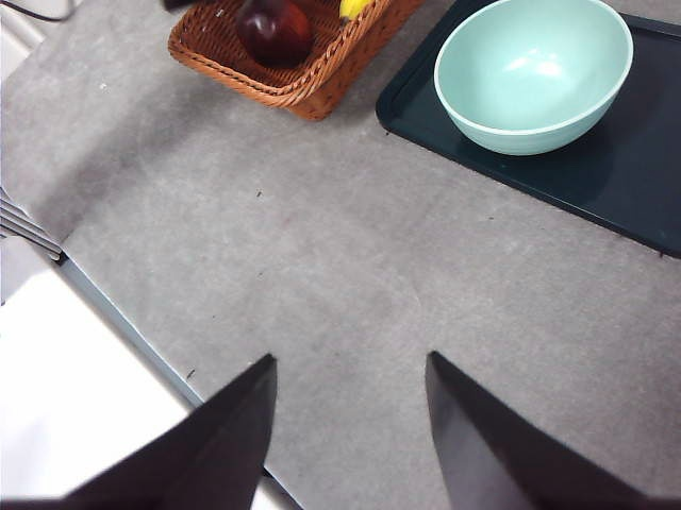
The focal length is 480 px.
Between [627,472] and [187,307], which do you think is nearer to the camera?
[627,472]

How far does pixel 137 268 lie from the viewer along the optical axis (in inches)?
16.93

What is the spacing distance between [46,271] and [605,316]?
481mm

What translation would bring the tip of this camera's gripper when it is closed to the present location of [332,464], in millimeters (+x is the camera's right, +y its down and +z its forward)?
(-11, 104, 181)

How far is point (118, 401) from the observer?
37.8 centimetres

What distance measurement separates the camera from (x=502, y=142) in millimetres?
320

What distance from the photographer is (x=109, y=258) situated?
447 mm

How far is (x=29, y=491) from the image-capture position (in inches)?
14.51

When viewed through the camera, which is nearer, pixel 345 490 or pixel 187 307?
pixel 345 490

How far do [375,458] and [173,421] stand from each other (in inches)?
6.15

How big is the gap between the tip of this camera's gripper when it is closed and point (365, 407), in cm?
20.2

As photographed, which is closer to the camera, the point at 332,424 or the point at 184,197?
the point at 332,424

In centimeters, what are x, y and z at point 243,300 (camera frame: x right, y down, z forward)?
(-8.3, 3.7, 37.9)

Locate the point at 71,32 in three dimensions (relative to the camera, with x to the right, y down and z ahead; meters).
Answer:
(-0.375, -0.300, 0.651)

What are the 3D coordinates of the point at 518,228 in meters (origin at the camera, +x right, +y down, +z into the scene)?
(0.116, -0.017, 0.330)

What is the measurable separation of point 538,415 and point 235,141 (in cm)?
34.6

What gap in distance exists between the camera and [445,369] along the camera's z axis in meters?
0.11

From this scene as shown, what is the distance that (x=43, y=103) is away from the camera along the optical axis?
59.8cm

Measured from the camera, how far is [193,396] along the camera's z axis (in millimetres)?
361

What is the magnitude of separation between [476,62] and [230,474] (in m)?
0.35

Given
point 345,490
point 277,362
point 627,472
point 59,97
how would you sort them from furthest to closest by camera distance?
point 59,97 → point 277,362 → point 345,490 → point 627,472

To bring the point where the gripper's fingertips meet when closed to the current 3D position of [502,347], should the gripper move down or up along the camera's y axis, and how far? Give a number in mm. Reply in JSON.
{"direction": "down", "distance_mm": 29}

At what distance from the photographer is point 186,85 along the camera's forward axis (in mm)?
519

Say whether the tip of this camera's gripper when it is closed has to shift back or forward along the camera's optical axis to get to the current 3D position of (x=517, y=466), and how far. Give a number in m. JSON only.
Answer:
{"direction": "back", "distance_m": 0.051}

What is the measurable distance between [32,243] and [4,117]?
0.771ft

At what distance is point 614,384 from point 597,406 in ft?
0.05

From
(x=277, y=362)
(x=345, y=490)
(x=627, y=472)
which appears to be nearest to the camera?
(x=627, y=472)
